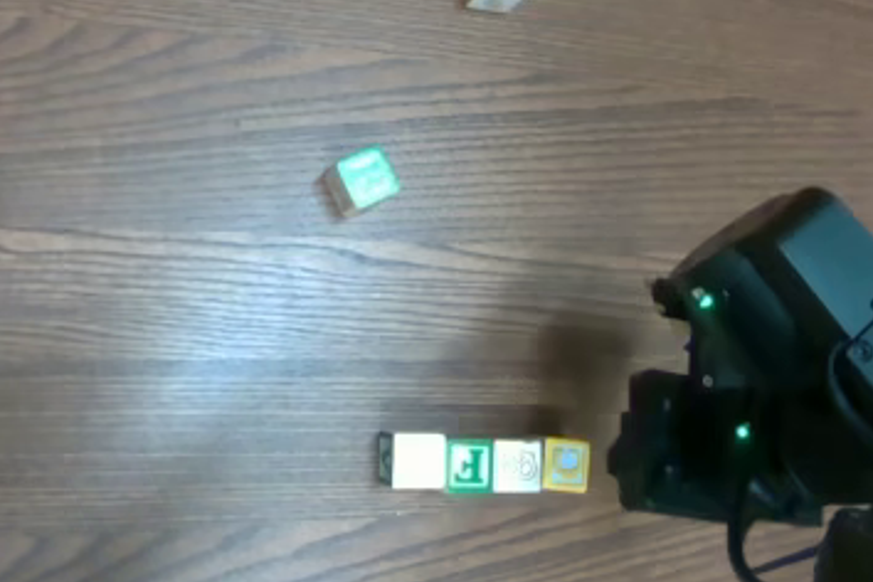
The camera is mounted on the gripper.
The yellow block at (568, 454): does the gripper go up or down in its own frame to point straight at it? down
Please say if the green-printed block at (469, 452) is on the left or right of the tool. right
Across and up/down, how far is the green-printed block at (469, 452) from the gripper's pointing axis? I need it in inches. right by 1.9 inches and down by 8.8 inches
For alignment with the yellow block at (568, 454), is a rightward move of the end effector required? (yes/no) yes
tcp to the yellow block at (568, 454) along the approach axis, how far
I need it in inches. 12.1 inches
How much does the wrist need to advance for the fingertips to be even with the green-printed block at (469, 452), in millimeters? 293 millimeters
